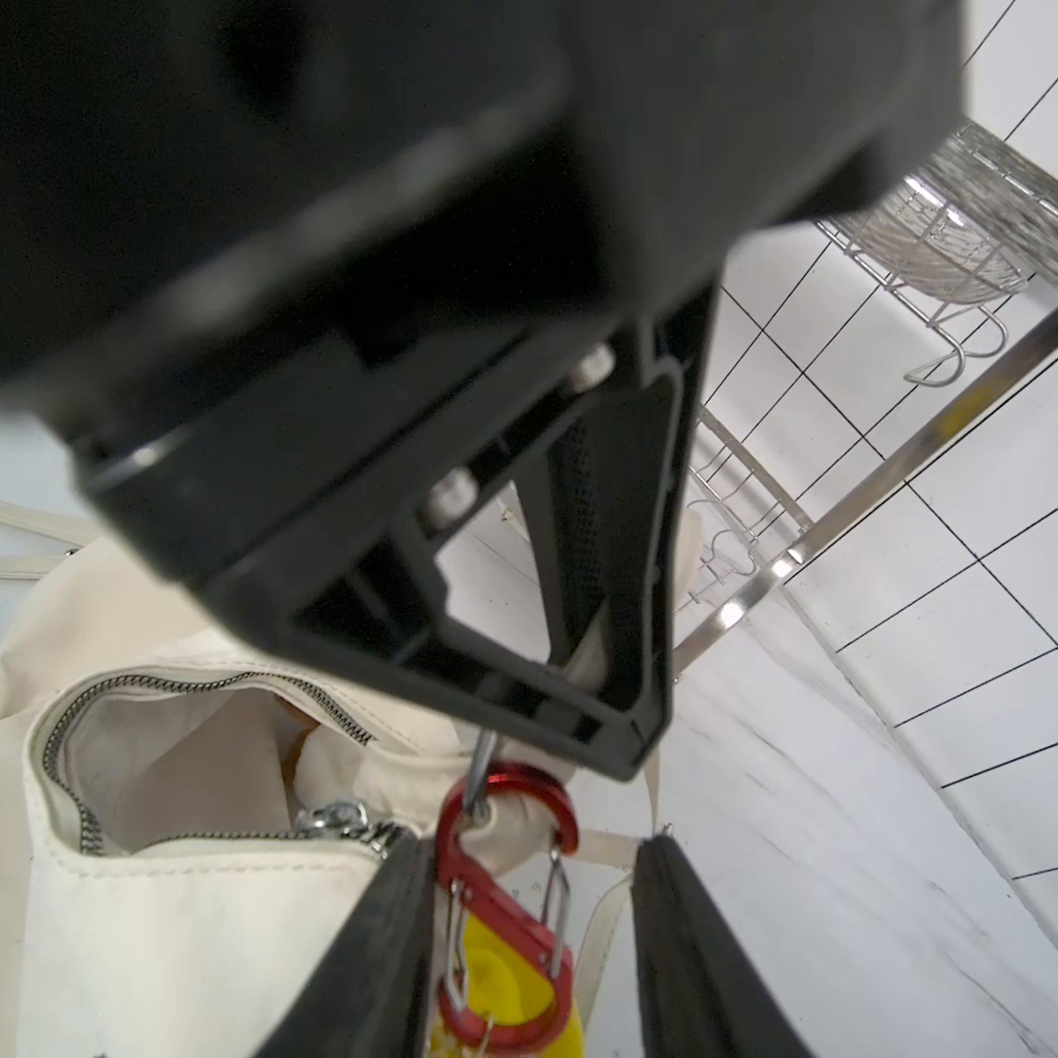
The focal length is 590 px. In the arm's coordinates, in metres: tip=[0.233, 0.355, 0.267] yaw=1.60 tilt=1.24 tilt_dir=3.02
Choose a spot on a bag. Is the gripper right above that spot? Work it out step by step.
Bag: pixel (138, 901)
Going straight down, the gripper lands at: (315, 1024)
Gap right in the image ≈ -0.064 m
Gap up in the image ≈ 0.004 m
Image right, in the arm's axes = (cos(yaw), sin(yaw)) = (cos(1.60), sin(1.60)) = (-0.029, 1.000)
Image up, in the arm's axes = (-sin(yaw), cos(yaw)) = (-1.000, -0.029)
Move = gap right × image right + gap up × image up = -0.064 × (-0.029, 1.000) + 0.004 × (-1.000, -0.029) = (-0.002, -0.064) m
New position = tip + move = (0.233, 0.355) + (-0.002, -0.064) = (0.231, 0.291) m
Distance to move = √((-0.002)² + (-0.064)²) = 0.064 m
Lined up (within 0.02 m)? 0.064 ≥ 0.02, so no
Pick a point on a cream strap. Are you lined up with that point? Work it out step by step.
Cream strap: pixel (9, 567)
Going straight down, the gripper lands at: (315, 1024)
Gap right in the image ≈ -0.208 m
Gap up in the image ≈ 0.175 m
Image right, in the arm's axes = (cos(yaw), sin(yaw)) = (cos(1.60), sin(1.60)) = (-0.029, 1.000)
Image up, in the arm's axes = (-sin(yaw), cos(yaw)) = (-1.000, -0.029)
Move = gap right × image right + gap up × image up = -0.208 × (-0.029, 1.000) + 0.175 × (-1.000, -0.029) = (-0.169, -0.213) m
New position = tip + move = (0.233, 0.355) + (-0.169, -0.213) = (0.064, 0.142) m
Distance to move = √((-0.169)² + (-0.213)²) = 0.272 m
Lined up (within 0.02 m)? 0.272 ≥ 0.02, so no
